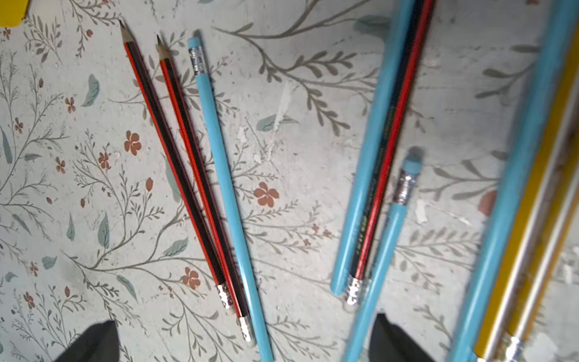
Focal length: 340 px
Operator: Next, the distance between the pencils at (x=227, y=192) and the point at (x=157, y=185).
Robot: 61 millimeters
Operator: Next, the distance between the point at (x=389, y=144) and the point at (x=491, y=110).
Robot: 38 millimeters
Operator: Next, the distance between the point at (x=306, y=266) and the point at (x=157, y=57).
Robot: 145 millimeters
Operator: Next, the distance between the point at (x=274, y=70) and the point at (x=471, y=75).
Robot: 85 millimeters
